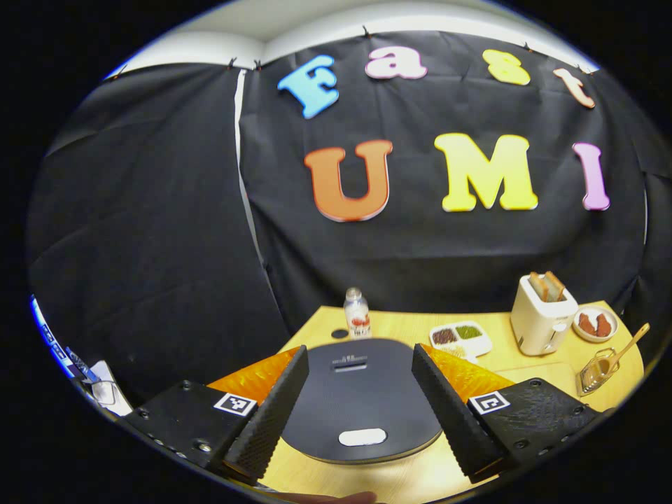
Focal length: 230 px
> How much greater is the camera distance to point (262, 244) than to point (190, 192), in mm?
Roughly 249 mm.
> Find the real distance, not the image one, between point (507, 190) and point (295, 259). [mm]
Roughly 810 mm.
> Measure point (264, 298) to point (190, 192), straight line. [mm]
Roughly 595 mm.
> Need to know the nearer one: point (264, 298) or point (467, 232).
Point (467, 232).
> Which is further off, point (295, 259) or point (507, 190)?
Point (295, 259).
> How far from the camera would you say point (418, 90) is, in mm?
Roughly 528 mm.
